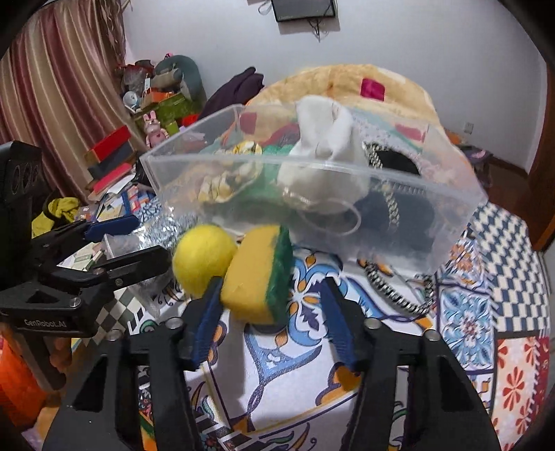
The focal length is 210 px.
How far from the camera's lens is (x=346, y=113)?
0.129 meters

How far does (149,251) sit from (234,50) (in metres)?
1.781

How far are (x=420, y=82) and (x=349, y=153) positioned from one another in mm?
1634

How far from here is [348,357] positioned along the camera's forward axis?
0.216 ft

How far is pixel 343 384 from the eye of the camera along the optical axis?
0.093m

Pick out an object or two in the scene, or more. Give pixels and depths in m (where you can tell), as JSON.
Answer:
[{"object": "yellow-and-green sponge", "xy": [260, 274], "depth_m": 0.112}, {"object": "yellow plush ball", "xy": [203, 258], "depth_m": 0.118}, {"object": "white cloth bag", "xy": [322, 146], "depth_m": 0.117}, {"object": "patterned bedspread", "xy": [478, 312]}, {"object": "clear plastic bin", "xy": [312, 194]}, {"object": "checkered strap", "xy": [393, 210], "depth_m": 0.106}]

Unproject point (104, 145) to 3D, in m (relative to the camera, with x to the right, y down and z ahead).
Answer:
(-0.896, -0.459, 0.828)

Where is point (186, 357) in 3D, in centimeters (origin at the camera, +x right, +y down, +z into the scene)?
(-3.0, 4.5, 6.2)

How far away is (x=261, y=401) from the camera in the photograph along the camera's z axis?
92 mm

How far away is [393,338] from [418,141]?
52.8 centimetres

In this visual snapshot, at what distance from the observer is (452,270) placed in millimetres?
130

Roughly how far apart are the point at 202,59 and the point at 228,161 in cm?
189.2

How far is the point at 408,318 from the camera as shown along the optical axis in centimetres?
11.4

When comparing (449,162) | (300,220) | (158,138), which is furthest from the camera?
(158,138)

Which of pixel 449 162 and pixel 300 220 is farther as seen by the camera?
pixel 449 162

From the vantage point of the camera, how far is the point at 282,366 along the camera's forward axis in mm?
107

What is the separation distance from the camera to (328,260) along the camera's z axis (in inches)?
6.23

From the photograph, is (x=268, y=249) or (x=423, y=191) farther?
(x=268, y=249)
